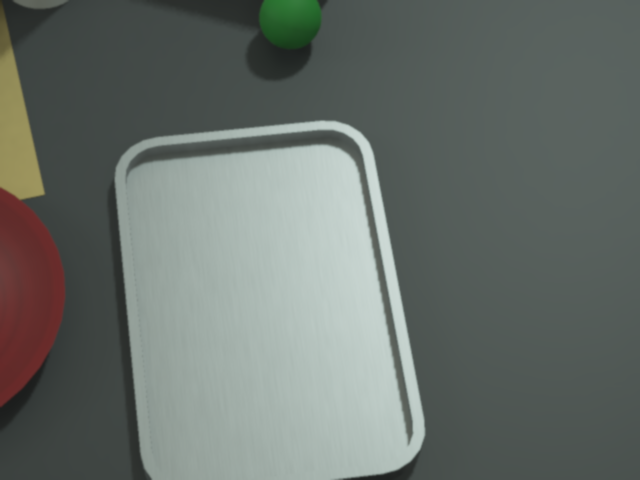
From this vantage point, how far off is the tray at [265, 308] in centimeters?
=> It's roughly 107.4 cm from the lens.
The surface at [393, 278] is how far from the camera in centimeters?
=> About 107.7 cm.
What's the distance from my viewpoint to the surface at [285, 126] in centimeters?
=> About 113.6 cm from the camera.
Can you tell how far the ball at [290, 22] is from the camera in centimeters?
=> 115.3 cm, roughly.
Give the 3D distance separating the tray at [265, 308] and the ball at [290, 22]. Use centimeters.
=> Around 20.6 cm.
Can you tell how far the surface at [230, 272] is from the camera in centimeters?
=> 108.7 cm from the camera.
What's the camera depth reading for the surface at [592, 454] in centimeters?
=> Estimated at 103.1 cm.
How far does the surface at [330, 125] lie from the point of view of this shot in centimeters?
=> Its depth is about 113.8 cm.
